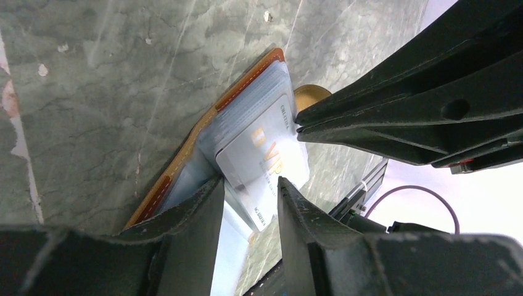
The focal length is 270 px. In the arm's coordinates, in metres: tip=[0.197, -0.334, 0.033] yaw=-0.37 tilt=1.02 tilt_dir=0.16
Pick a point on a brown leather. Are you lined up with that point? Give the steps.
Brown leather: pixel (144, 212)
Going straight down, the gripper lands at: (245, 178)
Error right in the image ~ -0.051 m
Error up in the image ~ 0.001 m
Image right, in the arm's axes = (cos(yaw), sin(yaw)) = (cos(-0.37), sin(-0.37)) = (0.932, -0.362)
Image up, in the arm's axes = (-sin(yaw), cos(yaw)) = (0.362, 0.932)
Move = error right * image right + error up * image up = -0.051 * (0.932, -0.362) + 0.001 * (0.362, 0.932) = (-0.047, 0.019) m
New position = tip + move = (0.197, -0.334) + (-0.047, 0.019) = (0.150, -0.315) m
Length of the move = sqrt((-0.047)**2 + 0.019**2) = 0.051 m
Lined up (within 0.02 m)? 0.051 >= 0.02, so no
